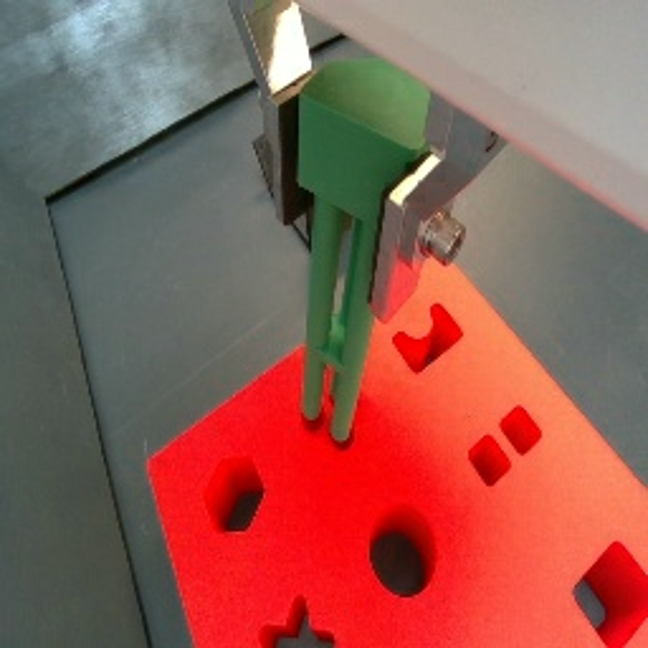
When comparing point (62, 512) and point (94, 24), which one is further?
point (94, 24)

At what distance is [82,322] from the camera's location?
1.175ft

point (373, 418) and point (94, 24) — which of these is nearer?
point (373, 418)

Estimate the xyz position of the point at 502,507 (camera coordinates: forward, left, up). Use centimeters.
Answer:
(21.1, -10.0, -7.3)

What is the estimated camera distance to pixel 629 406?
0.281 meters

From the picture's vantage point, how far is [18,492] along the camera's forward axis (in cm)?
23.8

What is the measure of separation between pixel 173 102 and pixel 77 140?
0.110m

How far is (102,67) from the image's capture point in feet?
1.433

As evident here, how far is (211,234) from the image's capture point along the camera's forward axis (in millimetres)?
394

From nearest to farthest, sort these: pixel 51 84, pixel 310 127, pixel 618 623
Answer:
pixel 310 127
pixel 618 623
pixel 51 84

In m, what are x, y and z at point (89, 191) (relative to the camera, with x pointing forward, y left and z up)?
(0.442, 0.255, 0.114)

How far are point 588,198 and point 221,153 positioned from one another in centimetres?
37.8

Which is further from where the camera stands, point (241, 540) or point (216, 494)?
point (216, 494)

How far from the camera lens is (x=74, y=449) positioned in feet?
0.915

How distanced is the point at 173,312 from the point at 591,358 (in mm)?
343

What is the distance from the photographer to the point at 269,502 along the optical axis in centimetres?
22.4

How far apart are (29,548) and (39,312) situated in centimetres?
16.2

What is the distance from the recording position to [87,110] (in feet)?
1.428

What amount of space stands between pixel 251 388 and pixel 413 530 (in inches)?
4.65

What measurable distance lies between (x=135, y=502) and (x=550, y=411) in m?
0.277

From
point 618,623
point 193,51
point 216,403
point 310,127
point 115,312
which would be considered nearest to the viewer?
point 310,127

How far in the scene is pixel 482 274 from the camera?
1.127 ft

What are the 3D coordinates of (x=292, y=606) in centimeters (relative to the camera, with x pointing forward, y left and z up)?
(20.2, 1.2, -10.8)
